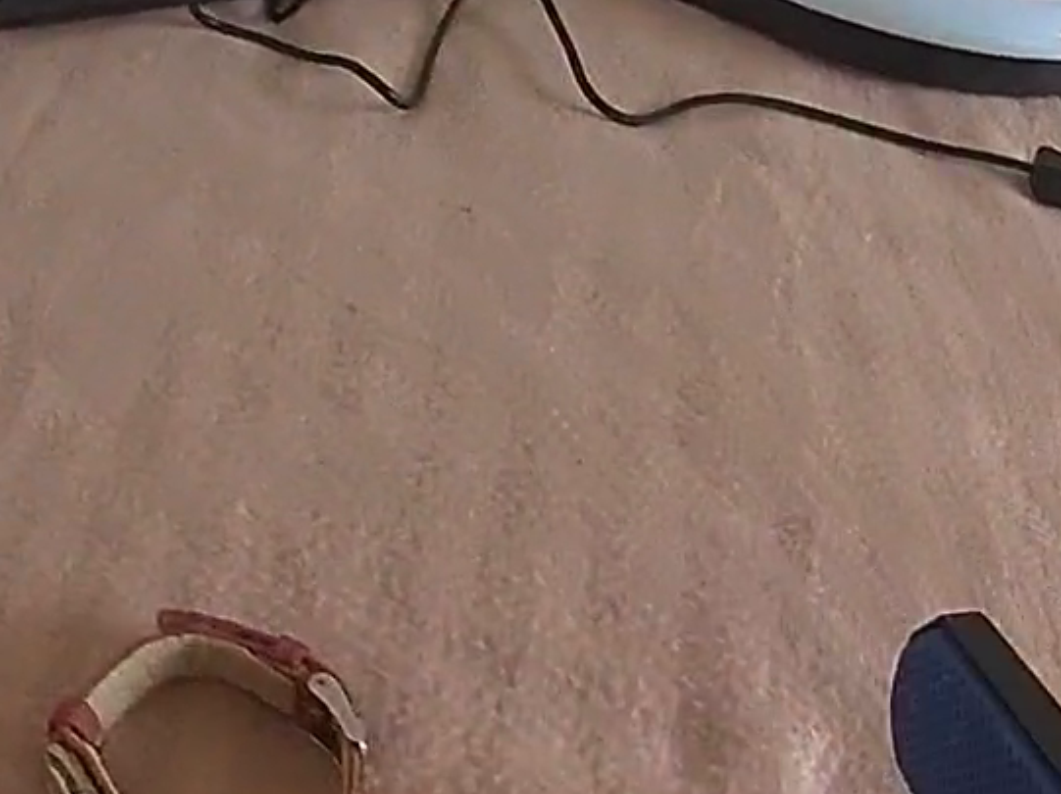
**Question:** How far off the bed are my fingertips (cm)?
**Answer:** about 10.5 cm

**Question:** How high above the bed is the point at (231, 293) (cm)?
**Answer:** about 0.0 cm

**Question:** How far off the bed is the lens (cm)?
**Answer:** about 21.9 cm

